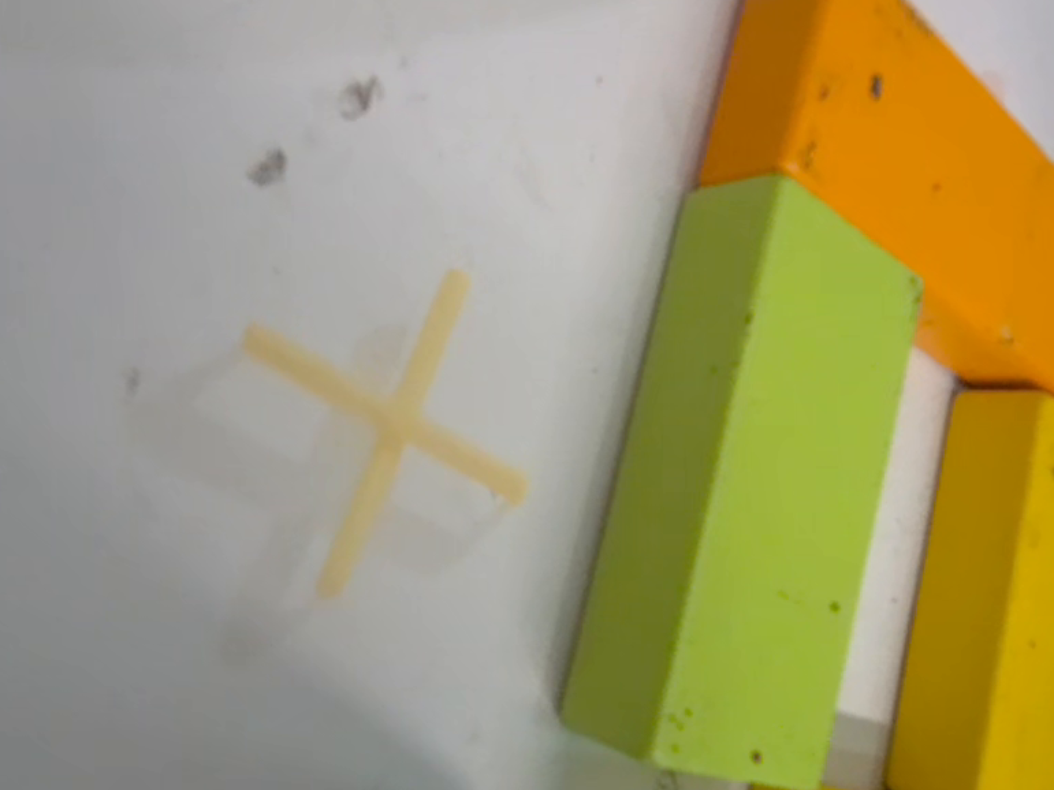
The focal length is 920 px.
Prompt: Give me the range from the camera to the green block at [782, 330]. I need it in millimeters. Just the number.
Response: 101

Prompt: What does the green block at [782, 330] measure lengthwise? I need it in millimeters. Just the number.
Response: 60

